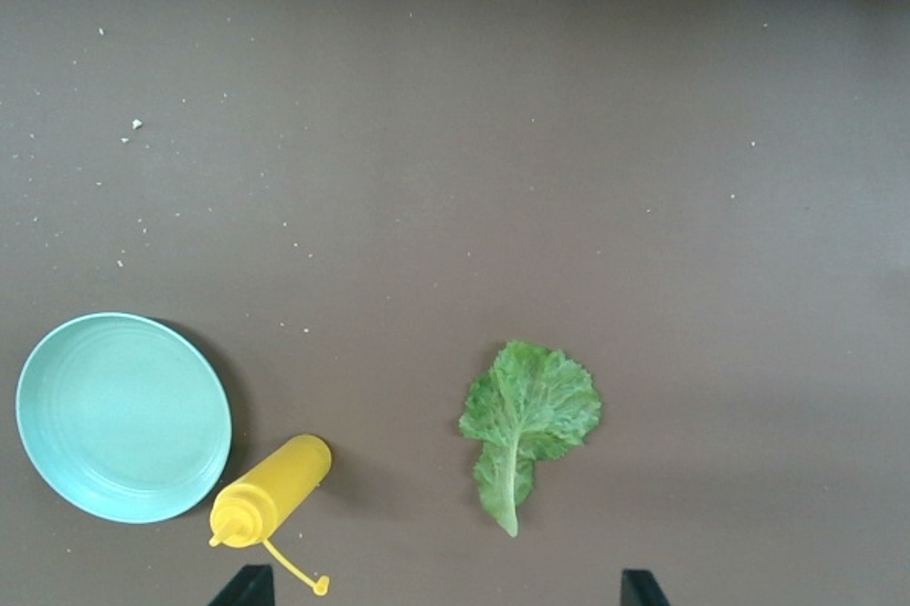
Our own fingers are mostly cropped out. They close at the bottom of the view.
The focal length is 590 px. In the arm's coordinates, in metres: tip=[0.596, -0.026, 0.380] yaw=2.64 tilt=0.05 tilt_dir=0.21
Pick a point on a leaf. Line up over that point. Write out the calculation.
Leaf: pixel (534, 407)
Spot straight below the gripper: (491, 372)
Offset right in the image ≈ 0.038 m
Offset up in the image ≈ -0.030 m
Image right, in the arm's axes = (cos(yaw), sin(yaw)) = (cos(2.64), sin(2.64)) = (-0.877, 0.481)
Image up, in the arm's axes = (-sin(yaw), cos(yaw)) = (-0.481, -0.877)
Move = offset right * image right + offset up * image up = 0.038 * (-0.877, 0.481) + (-0.030) * (-0.481, -0.877) = (-0.019, 0.045) m
Goal = tip + move = (0.596, -0.026) + (-0.019, 0.045) = (0.577, 0.019) m
Distance to move = sqrt((-0.019)^2 + 0.045^2) = 0.049 m
Already lined up (within 0.02 m)? 0.049 >= 0.02, so no
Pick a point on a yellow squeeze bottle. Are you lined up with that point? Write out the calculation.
Yellow squeeze bottle: pixel (255, 503)
Spot straight below the gripper: (491, 372)
Offset right in the image ≈ -0.163 m
Offset up in the image ≈ -0.069 m
Image right, in the arm's axes = (cos(yaw), sin(yaw)) = (cos(2.64), sin(2.64)) = (-0.877, 0.481)
Image up, in the arm's axes = (-sin(yaw), cos(yaw)) = (-0.481, -0.877)
Move = offset right * image right + offset up * image up = -0.163 * (-0.877, 0.481) + (-0.069) * (-0.481, -0.877) = (0.176, -0.018) m
Goal = tip + move = (0.596, -0.026) + (0.176, -0.018) = (0.772, -0.044) m
Distance to move = sqrt(0.176^2 + (-0.018)^2) = 0.177 m
Lined up (within 0.02 m)? 0.177 >= 0.02, so no
